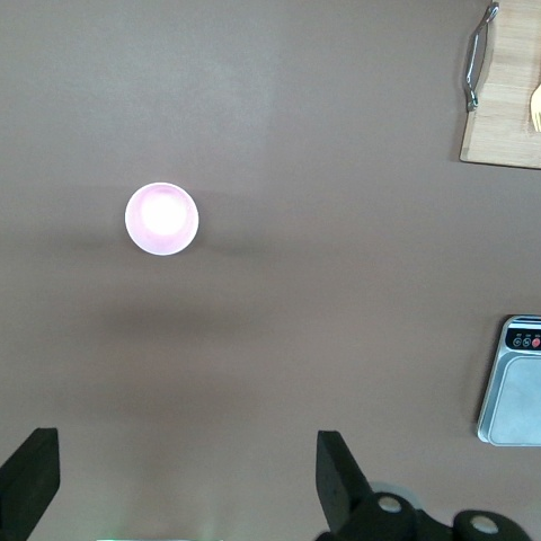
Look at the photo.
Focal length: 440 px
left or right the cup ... Left
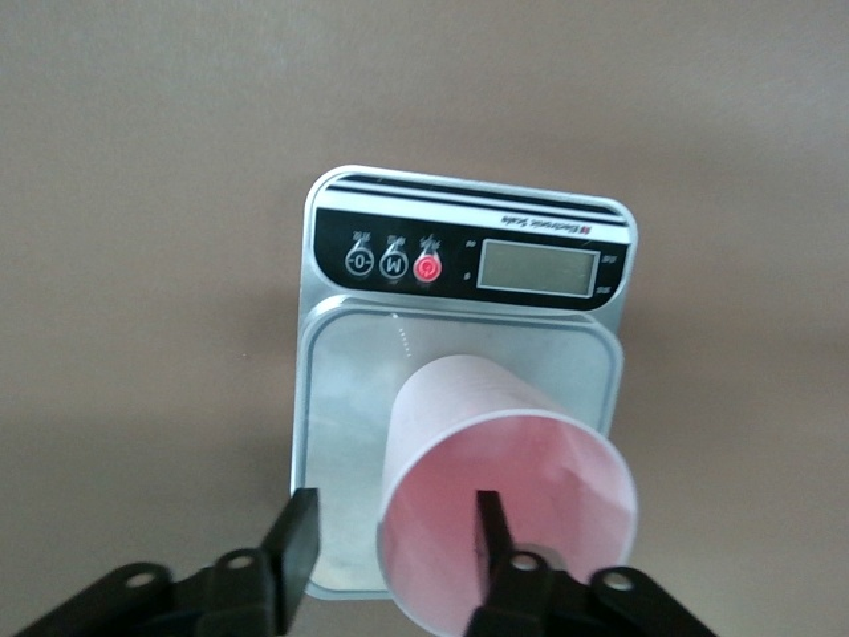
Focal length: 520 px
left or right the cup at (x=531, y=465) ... Right
